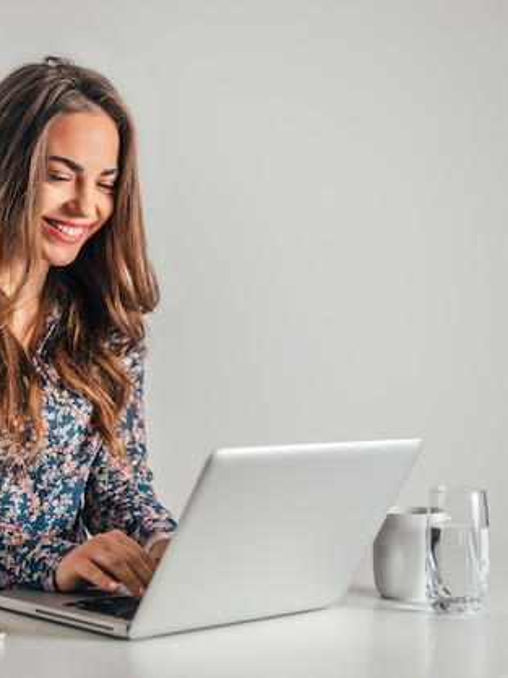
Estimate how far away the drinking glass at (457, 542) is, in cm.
150.4
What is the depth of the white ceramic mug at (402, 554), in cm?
161.0
